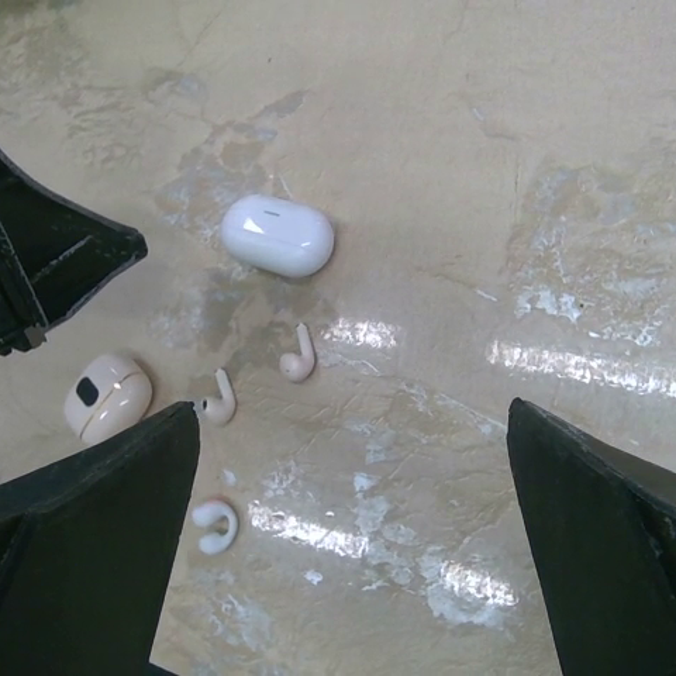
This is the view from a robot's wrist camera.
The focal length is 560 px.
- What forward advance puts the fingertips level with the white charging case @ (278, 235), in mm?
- That'd be 148 mm.
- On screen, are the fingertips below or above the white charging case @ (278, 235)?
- In the camera image, the fingertips are below the white charging case @ (278, 235).
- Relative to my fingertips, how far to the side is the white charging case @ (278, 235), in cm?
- That's 4 cm left.
